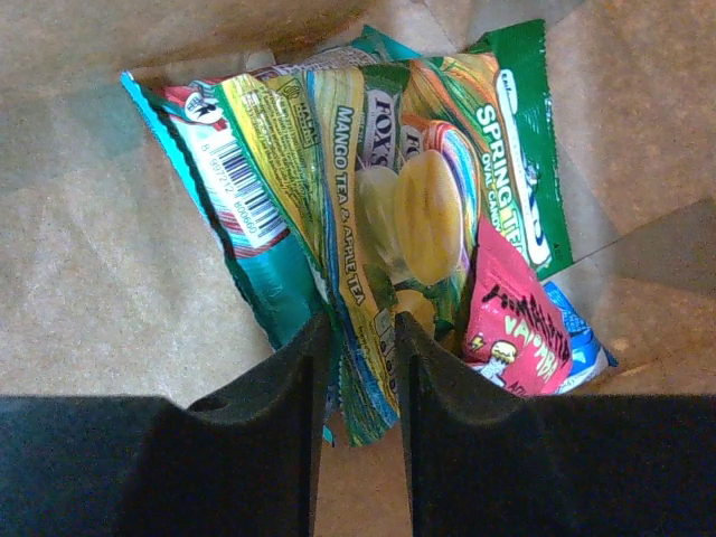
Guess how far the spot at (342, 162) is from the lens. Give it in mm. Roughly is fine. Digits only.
151
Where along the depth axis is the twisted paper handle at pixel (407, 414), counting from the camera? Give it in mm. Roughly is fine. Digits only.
Not in frame
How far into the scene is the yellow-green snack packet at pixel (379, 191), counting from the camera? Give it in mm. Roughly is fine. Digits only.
160
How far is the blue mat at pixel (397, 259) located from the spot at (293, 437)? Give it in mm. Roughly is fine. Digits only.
Blue mat not found
